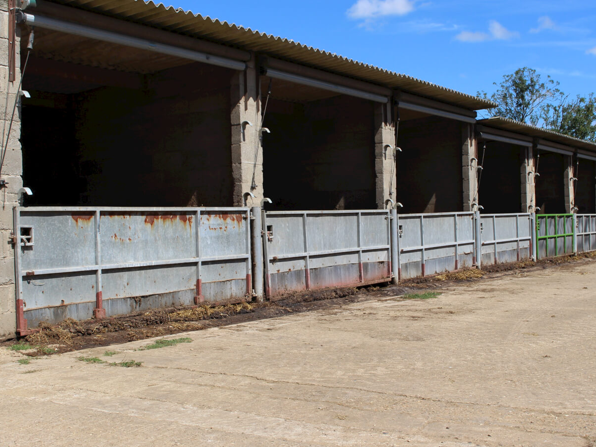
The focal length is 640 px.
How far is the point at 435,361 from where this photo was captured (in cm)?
693

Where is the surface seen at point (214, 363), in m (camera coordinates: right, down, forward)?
(-0.91, 1.54, 7.04)

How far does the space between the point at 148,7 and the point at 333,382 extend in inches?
259

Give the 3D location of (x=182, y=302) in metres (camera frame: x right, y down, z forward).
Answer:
(-1.88, 1.29, 10.41)

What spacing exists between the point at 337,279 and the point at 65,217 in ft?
21.1

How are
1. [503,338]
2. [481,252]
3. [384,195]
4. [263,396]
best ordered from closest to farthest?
[263,396] < [503,338] < [384,195] < [481,252]

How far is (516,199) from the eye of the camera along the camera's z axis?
2416 cm

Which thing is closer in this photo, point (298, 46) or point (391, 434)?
point (391, 434)

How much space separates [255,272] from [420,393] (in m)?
6.48

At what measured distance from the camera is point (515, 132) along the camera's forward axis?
2289cm

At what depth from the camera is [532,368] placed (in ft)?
21.2

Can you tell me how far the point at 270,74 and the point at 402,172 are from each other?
9.85 meters

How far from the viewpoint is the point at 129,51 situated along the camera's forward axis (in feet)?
39.2

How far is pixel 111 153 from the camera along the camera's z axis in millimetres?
14865

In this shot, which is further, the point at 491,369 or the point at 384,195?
the point at 384,195

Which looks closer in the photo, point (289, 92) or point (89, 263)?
point (89, 263)

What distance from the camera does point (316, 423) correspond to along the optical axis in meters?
4.79

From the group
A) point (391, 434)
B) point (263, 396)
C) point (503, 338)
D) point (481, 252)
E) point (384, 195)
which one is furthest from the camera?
point (481, 252)

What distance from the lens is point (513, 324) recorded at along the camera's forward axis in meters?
9.25

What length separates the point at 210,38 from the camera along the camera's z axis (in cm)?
1147

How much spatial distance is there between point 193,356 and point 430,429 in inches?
142

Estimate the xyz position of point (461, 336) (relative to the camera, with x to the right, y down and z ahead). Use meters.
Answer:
(2.16, 1.50, 8.41)

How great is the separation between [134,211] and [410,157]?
13.3 m
